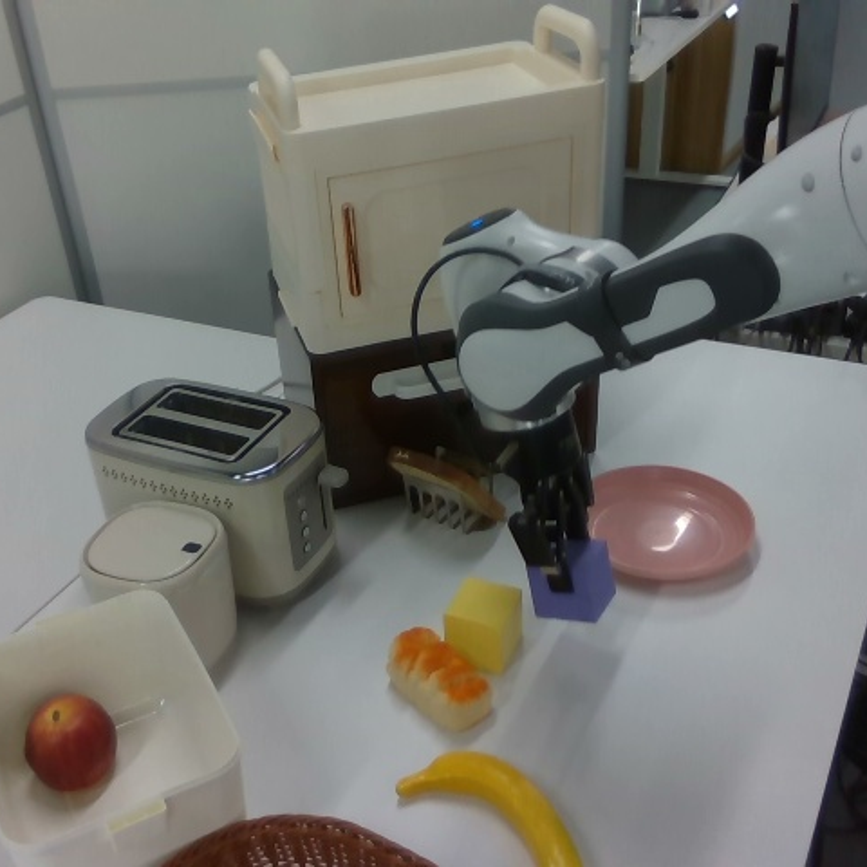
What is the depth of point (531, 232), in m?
0.88
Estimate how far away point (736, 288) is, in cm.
67.9
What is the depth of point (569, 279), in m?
0.82
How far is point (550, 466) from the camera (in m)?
0.97
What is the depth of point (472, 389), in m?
0.83
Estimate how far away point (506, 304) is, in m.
0.80
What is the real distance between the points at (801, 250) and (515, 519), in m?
0.38
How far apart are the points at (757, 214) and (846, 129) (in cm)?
6.7
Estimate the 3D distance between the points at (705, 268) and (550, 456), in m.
0.31
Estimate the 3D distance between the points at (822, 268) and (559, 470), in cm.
34.8
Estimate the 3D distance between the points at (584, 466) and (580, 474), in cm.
0.8
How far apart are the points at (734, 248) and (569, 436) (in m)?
0.32
